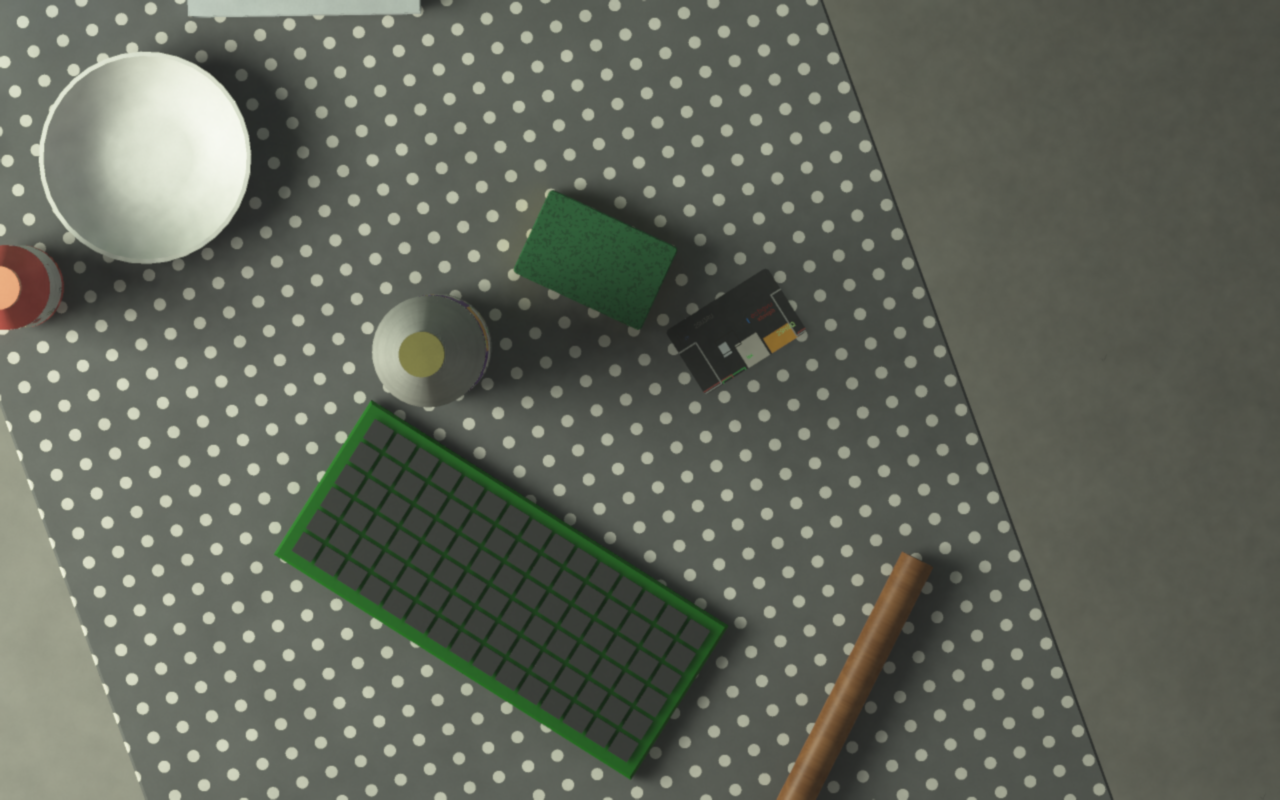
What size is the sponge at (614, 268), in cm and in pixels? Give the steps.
Physical span ≈ 10.0 cm
Edge pixels: (531, 230), (659, 289)
Span in the image = sqrt((659 - 531)^2 + (289 - 230)^2) = 141 px
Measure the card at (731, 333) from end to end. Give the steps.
Physical span ≈ 8.6 cm
Edge pixels: (685, 363), (786, 299)
Span in the image = sqrt((786 - 685)^2 + (363 - 299)^2) = 120 px
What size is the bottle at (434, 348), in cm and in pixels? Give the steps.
Physical span ≈ 8.5 cm
Edge pixels: (374, 366), (489, 333)
Span in the image = sqrt((489 - 374)^2 + (366 - 333)^2) = 120 px
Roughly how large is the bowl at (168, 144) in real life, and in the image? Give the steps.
Physical span ≈ 14.8 cm
Edge pixels: (50, 204), (238, 110)
Span in the image = sqrt((238 - 50)^2 + (204 - 110)^2) = 210 px
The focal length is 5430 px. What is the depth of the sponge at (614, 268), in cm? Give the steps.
Depth = focal length * physical span / span in the image = 5430 * 10.0 / 141 = 385.1 cm
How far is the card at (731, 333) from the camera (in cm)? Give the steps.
Depth = focal length * physical span / span in the image = 5430 * 8.6 / 120 = 389.1 cm
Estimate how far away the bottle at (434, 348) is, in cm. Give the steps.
Depth = focal length * physical span / span in the image = 5430 * 8.5 / 120 = 384.6 cm
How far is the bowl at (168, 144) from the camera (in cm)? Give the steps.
Depth = focal length * physical span / span in the image = 5430 * 14.8 / 210 = 382.7 cm
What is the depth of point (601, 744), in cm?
386.4
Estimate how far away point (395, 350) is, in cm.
364.7
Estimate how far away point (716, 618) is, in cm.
387.0
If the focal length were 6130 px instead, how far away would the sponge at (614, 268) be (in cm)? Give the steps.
Depth = focal length * physical span / span in the image = 6130 * 10.0 / 141 = 434.8 cm
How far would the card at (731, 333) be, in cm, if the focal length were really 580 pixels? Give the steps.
Depth = focal length * physical span / span in the image = 580 * 8.6 / 120 = 41.6 cm
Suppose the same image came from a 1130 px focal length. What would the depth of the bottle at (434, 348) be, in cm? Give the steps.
Depth = focal length * physical span / span in the image = 1130 * 8.5 / 120 = 80.0 cm
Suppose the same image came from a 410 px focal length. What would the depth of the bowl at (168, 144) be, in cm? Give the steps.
Depth = focal length * physical span / span in the image = 410 * 14.8 / 210 = 28.9 cm
